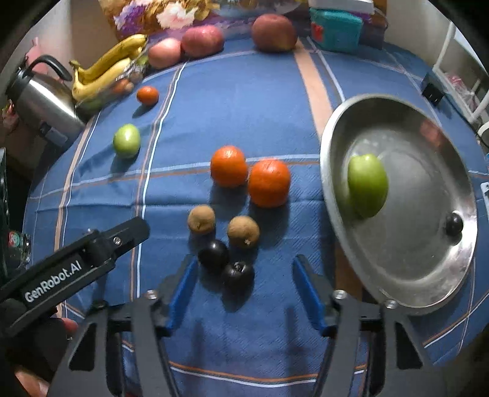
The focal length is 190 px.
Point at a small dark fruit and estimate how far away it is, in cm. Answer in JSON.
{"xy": [213, 256], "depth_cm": 14.3}
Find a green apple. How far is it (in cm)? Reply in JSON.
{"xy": [367, 177], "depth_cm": 12.1}
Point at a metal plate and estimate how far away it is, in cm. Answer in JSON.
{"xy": [401, 253], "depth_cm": 13.0}
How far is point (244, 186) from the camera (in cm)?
17.3
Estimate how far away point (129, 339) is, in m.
0.147
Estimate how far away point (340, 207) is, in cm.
13.5
